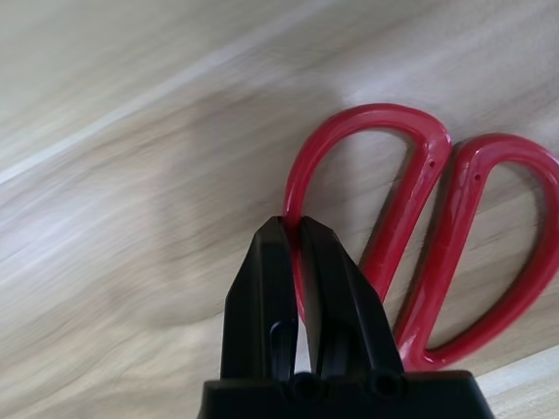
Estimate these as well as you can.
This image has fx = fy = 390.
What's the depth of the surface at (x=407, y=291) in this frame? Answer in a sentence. The surface at (x=407, y=291) lies at roughly 0.150 m from the camera.
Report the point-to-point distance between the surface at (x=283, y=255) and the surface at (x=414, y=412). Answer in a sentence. The vector from the surface at (x=283, y=255) to the surface at (x=414, y=412) has a length of 0.052 m.
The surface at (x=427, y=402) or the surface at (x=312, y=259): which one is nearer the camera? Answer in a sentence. Of the two, the surface at (x=427, y=402) and the surface at (x=312, y=259), the one nearest the camera is the surface at (x=427, y=402).
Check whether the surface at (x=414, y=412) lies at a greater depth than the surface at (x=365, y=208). No.
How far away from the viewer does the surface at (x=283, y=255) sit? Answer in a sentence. From where the picture was taken, the surface at (x=283, y=255) is about 0.103 m away.
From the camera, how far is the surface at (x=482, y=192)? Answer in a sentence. Looking through the camera, the surface at (x=482, y=192) is about 0.139 m away.
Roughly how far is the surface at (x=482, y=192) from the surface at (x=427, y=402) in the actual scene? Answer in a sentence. Measured point to point, the surface at (x=482, y=192) and the surface at (x=427, y=402) are 0.100 m apart.
